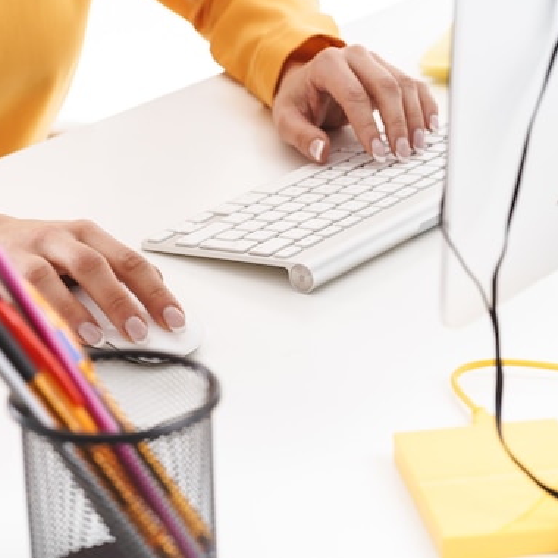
camera-to-white keyboard distance = 134.8 cm
sensor-to-surface at <497, 279> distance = 107.4 cm
the surface at <467, 448> → the white keyboard near <319, 216> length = 30.7 cm
the white computer mouse observed depth = 121.5 cm
est. distance the white computer mouse near <154, 332> to the surface at <511, 193> = 27.7 cm
